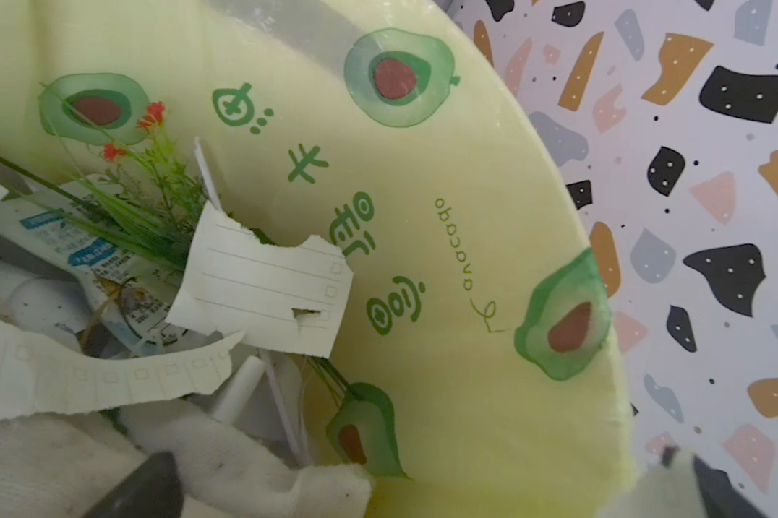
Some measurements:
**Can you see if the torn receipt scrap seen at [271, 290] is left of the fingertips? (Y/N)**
Y

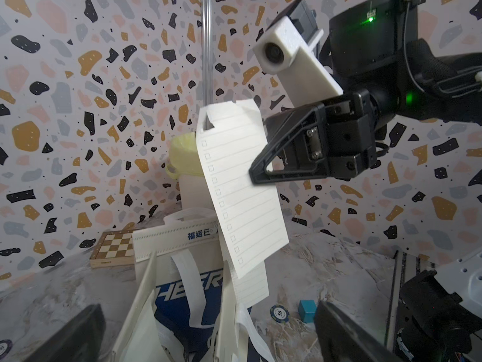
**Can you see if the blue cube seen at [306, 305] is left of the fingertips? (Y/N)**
N

